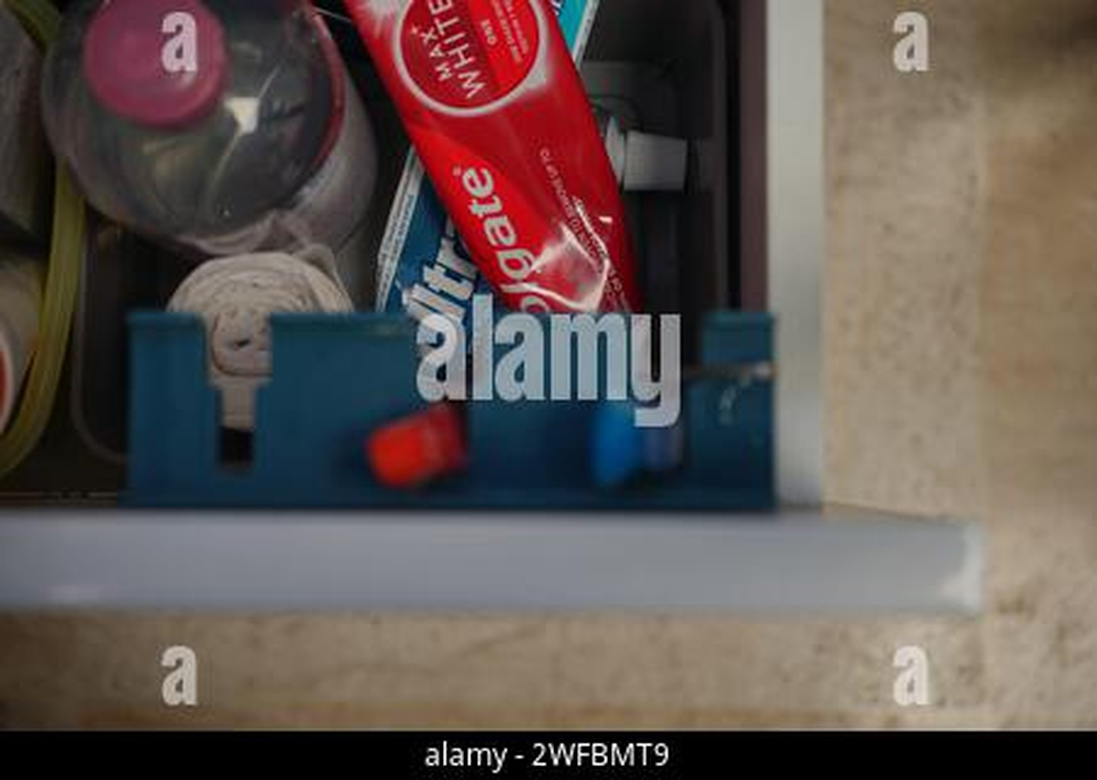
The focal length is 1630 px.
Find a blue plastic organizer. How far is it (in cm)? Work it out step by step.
Location: (381, 391)
Edges: (132, 415), (771, 439)
Size in the image = sqrt((771 - 132)**2 + (439 - 415)**2) = 639 px
Physical size ~ 20.9 cm
Distance = focal length * physical size / size in the image = 1630 * 20.9 / 639 = 53.3 cm
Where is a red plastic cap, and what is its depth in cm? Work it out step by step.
Location: (418, 449)
Edges: (374, 469), (461, 430)
Size in the image = sqrt((461 - 374)**2 + (469 - 430)**2) = 95 px
Physical size ~ 3.1 cm
Distance = focal length * physical size / size in the image = 1630 * 3.1 / 95 = 53.2 cm
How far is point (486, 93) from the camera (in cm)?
69.7
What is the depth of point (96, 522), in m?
0.493
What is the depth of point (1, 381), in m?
0.672
